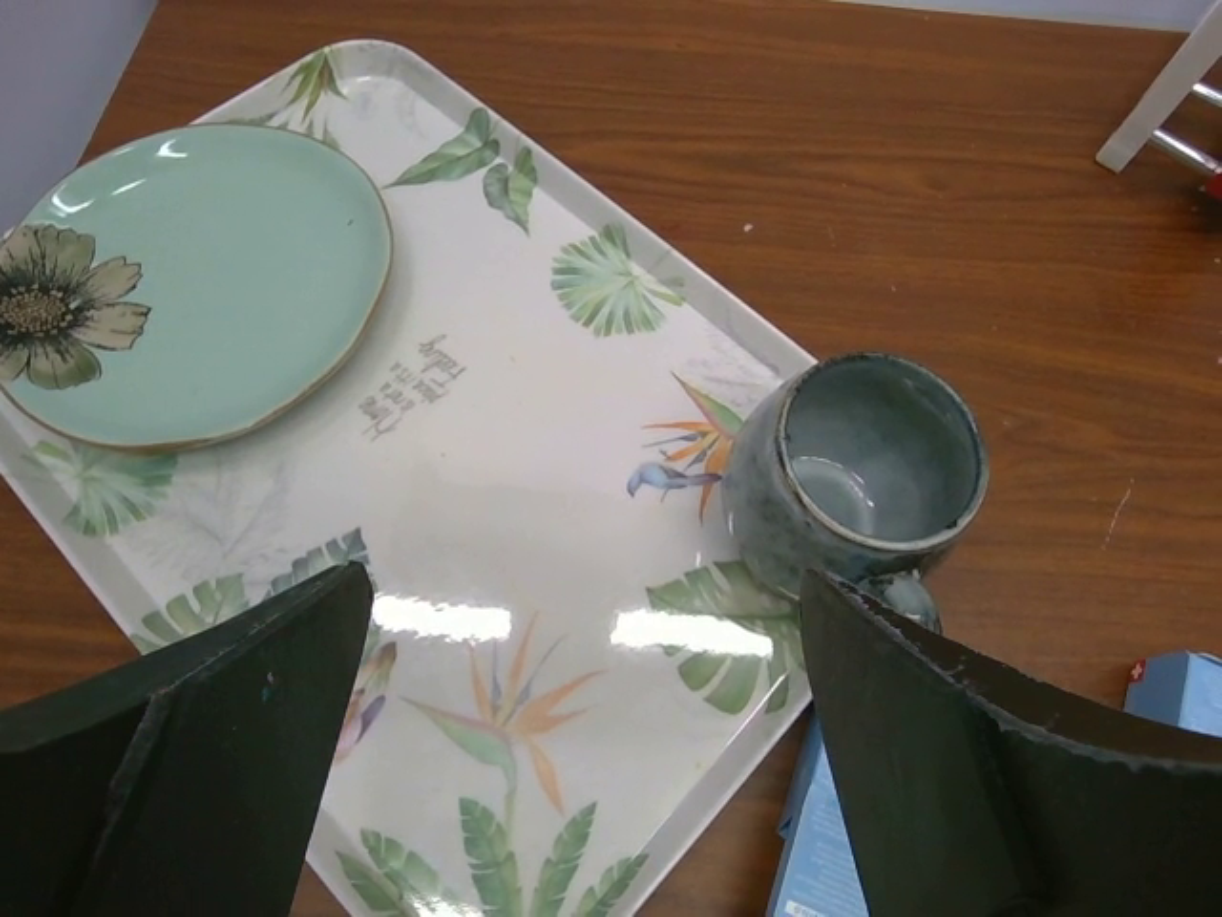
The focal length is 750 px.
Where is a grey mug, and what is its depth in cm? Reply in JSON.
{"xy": [854, 478], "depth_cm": 34.8}
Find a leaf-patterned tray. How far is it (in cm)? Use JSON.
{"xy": [579, 673], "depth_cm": 31.7}
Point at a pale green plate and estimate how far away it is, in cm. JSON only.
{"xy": [197, 276], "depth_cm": 38.1}
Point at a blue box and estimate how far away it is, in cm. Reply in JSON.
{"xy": [816, 877], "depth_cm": 26.2}
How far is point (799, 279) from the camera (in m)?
0.412
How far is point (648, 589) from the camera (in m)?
0.333
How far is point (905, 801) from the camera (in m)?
0.096
